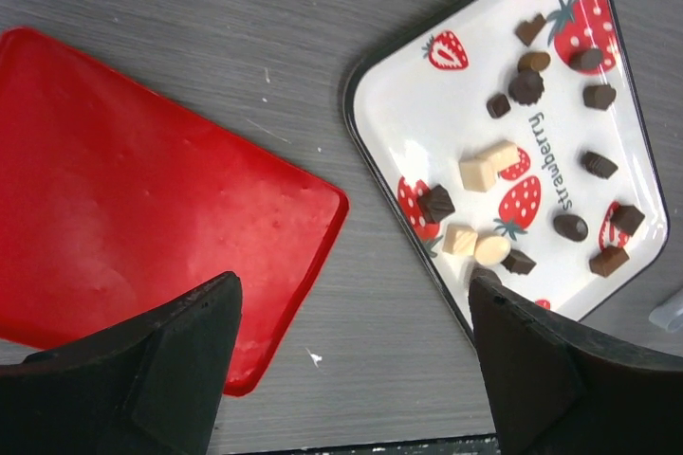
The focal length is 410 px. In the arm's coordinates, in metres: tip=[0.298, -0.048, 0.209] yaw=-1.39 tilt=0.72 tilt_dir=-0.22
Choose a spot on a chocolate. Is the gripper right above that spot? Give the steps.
Chocolate: at (613, 256)
Where the gripper would land: (278, 201)
Gap right in the picture ≈ 0.351 m
Gap up in the picture ≈ -0.073 m
Picture right, in the arm's axes = (cos(yaw), sin(yaw)) = (cos(-1.39), sin(-1.39)) = (0.180, -0.984)
Picture up, in the arm's axes = (-sin(yaw), cos(yaw)) = (0.984, 0.180)
Move = gap right × picture right + gap up × picture up = 0.351 × (0.180, -0.984) + (-0.073) × (0.984, 0.180) = (-0.009, -0.359) m
Goal = tip + move = (0.298, -0.048) + (-0.009, -0.359) = (0.289, -0.407) m
Distance to move = √((-0.009)² + (-0.359)²) = 0.359 m
Lined up (within 0.02 m)? 0.359 ≥ 0.02, so no
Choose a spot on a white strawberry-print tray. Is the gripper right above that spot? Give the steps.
White strawberry-print tray: at (423, 85)
Where the gripper would land: (278, 201)
Gap right in the picture ≈ 0.121 m
Gap up in the picture ≈ 0.092 m
Picture right, in the arm's axes = (cos(yaw), sin(yaw)) = (cos(-1.39), sin(-1.39)) = (0.180, -0.984)
Picture up, in the arm's axes = (-sin(yaw), cos(yaw)) = (0.984, 0.180)
Move = gap right × picture right + gap up × picture up = 0.121 × (0.180, -0.984) + 0.092 × (0.984, 0.180) = (0.112, -0.103) m
Goal = tip + move = (0.298, -0.048) + (0.112, -0.103) = (0.410, -0.151) m
Distance to move = √(0.112² + (-0.103)²) = 0.152 m
Lined up (within 0.02 m)? 0.152 ≥ 0.02, so no
